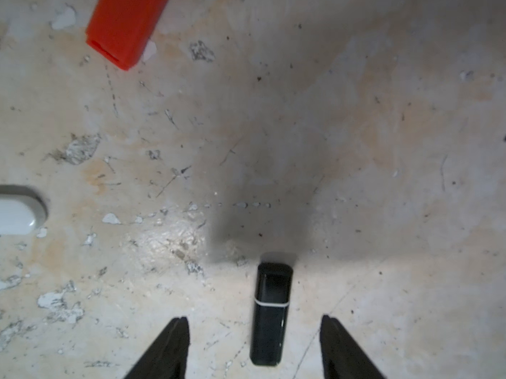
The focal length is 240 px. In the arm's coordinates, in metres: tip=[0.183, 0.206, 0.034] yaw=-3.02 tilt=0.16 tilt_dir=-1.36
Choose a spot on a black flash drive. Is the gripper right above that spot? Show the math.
Black flash drive: pixel (273, 288)
Where the gripper would land: (245, 284)
Gap right in the picture ≈ 0.014 m
Gap up in the picture ≈ 0.003 m
Picture right, in the arm's axes = (cos(yaw), sin(yaw)) = (cos(-3.02), sin(-3.02)) = (-0.993, -0.121)
Picture up, in the arm's axes = (-sin(yaw), cos(yaw)) = (0.121, -0.993)
Move = gap right × picture right + gap up × picture up = 0.014 × (-0.993, -0.121) + 0.003 × (0.121, -0.993) = (-0.014, -0.005) m
New position = tip + move = (0.183, 0.206) + (-0.014, -0.005) = (0.169, 0.201) m
Length of the move = √((-0.014)² + (-0.005)²) = 0.015 m
Lined up (within 0.02 m)? 0.015 < 0.02, so yes
